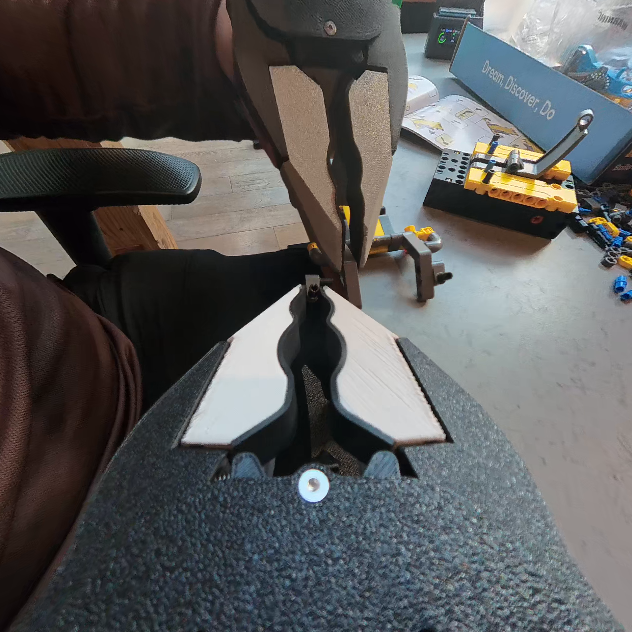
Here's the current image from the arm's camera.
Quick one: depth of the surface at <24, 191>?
25.8 cm
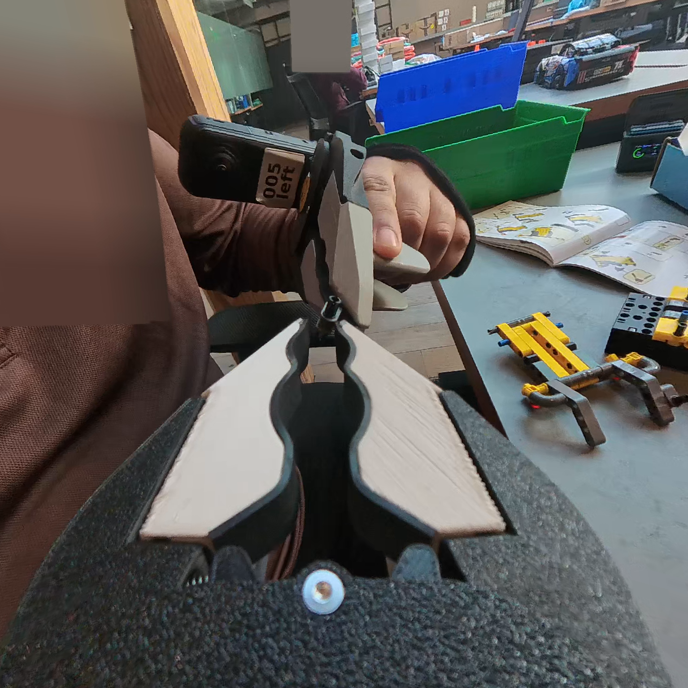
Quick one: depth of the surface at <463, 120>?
68.8 cm
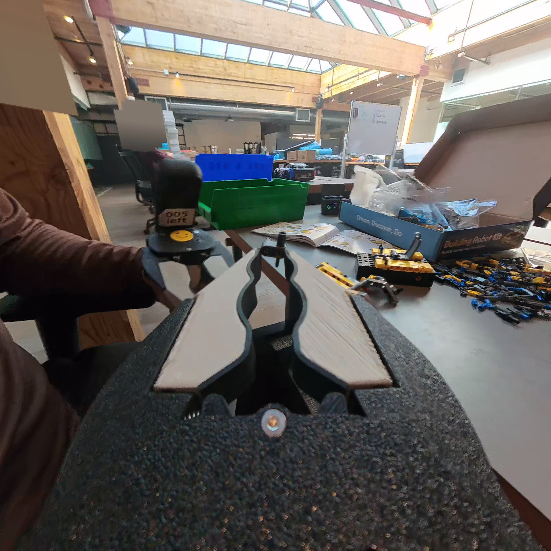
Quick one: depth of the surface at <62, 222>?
66.7 cm
